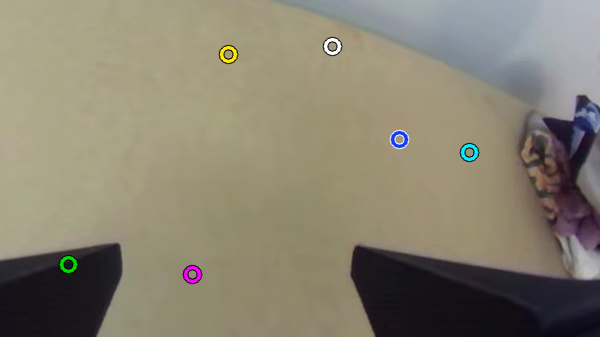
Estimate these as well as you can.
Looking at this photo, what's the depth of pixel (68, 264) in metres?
From the viewpoint of this photo, pixel (68, 264) is 0.070 meters away.
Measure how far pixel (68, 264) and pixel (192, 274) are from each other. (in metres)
The distance separating pixel (68, 264) and pixel (192, 274) is roughly 0.226 meters.
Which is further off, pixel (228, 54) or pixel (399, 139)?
Between pixel (228, 54) and pixel (399, 139), the greater distance from the camera belongs to pixel (399, 139).
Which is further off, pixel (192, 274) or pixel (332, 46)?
Of pixel (192, 274) and pixel (332, 46), the one farther from the camera is pixel (332, 46).
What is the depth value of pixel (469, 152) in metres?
The picture puts pixel (469, 152) at a depth of 0.527 meters.
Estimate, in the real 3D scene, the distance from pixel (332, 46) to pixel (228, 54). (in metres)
The distance from pixel (332, 46) to pixel (228, 54) is 0.144 meters.
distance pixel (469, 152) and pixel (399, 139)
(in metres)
Going straight from pixel (469, 152) to pixel (399, 139) covers 0.145 meters.
